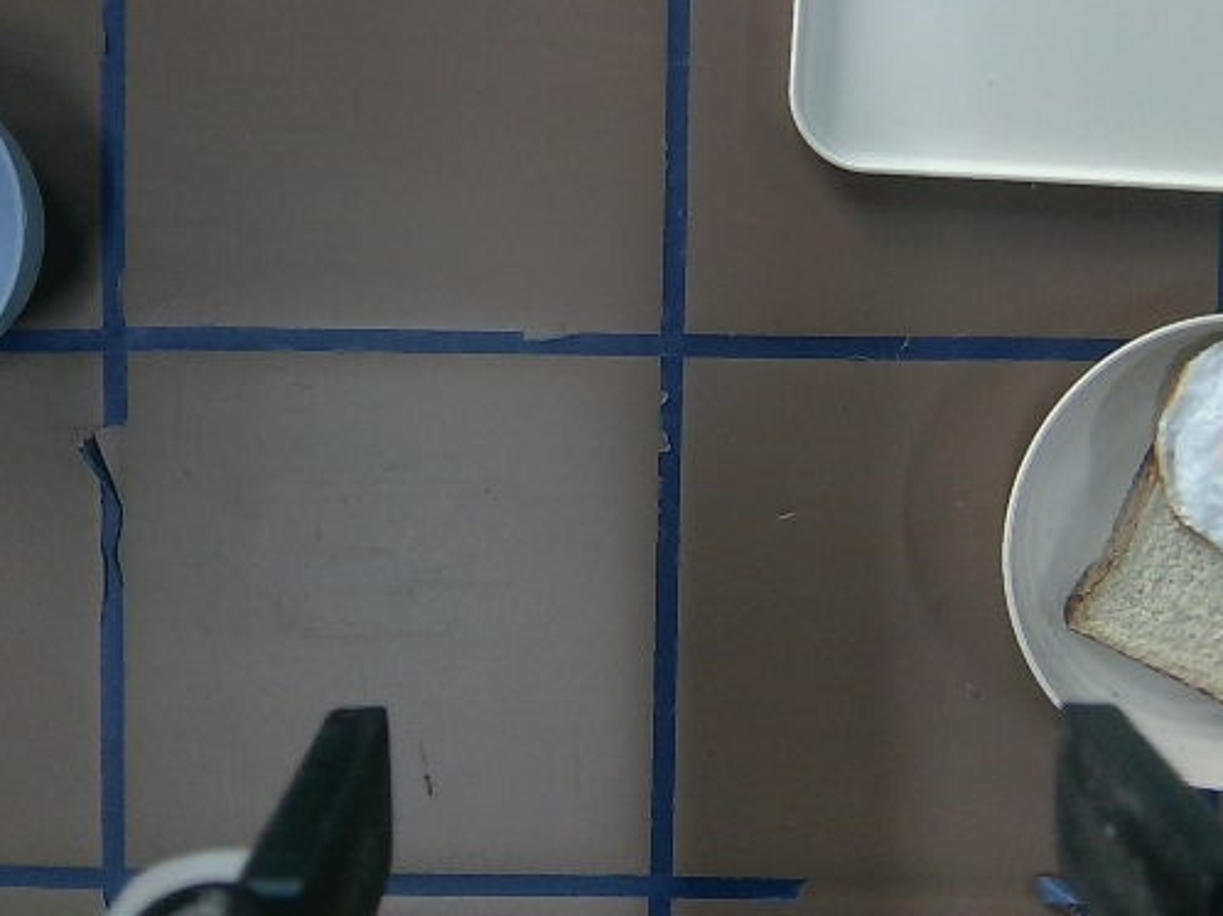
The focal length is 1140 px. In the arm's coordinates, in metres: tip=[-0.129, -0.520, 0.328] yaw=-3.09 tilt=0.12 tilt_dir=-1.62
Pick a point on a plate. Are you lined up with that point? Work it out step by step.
Plate: pixel (1049, 546)
Where the gripper would land: (652, 469)
Gap right in the image ≈ 0.168 m
Gap up in the image ≈ -0.036 m
Image right, in the arm's axes = (cos(yaw), sin(yaw)) = (cos(-3.09), sin(-3.09)) = (-0.999, -0.052)
Image up, in the arm's axes = (-sin(yaw), cos(yaw)) = (0.052, -0.999)
Move = gap right × image right + gap up × image up = 0.168 × (-0.999, -0.052) + (-0.036) × (0.052, -0.999) = (-0.170, 0.027) m
Goal = tip + move = (-0.129, -0.520) + (-0.170, 0.027) = (-0.299, -0.493) m
Length of the move = √((-0.170)² + 0.027²) = 0.172 m
Lined up (within 0.02 m)? 0.172 ≥ 0.02, so no
